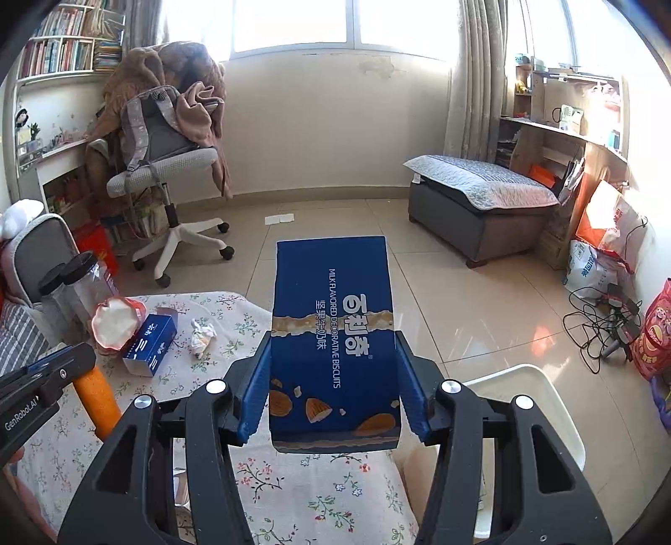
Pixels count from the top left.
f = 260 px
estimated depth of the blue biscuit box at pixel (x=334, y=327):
4.2in.
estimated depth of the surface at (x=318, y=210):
60.4in.
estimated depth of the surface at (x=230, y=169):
61.3in.
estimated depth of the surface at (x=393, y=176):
65.5in.
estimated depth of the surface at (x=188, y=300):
17.9in.
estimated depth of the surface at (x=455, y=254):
43.1in.
